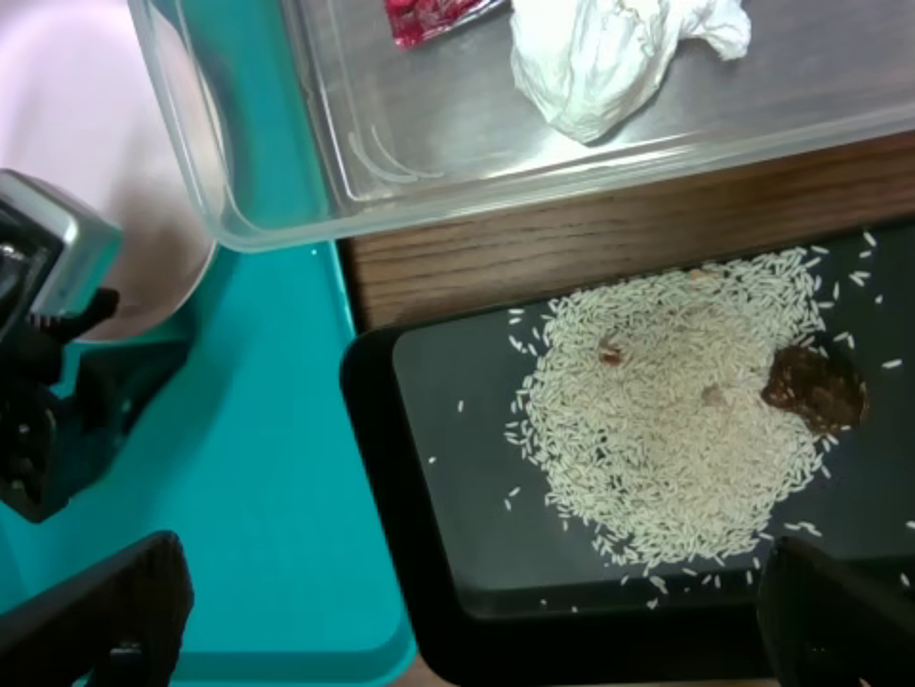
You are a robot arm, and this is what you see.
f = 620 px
### State the lateral offset of the white tissue with respect to the gripper tips. Measure in inches. Reply in plain English.
1.7 in to the right or so.

### Looking down the gripper's axis, how far ahead of the tips is the white tissue in inches? Reply in plain English.
Still 6.5 in.

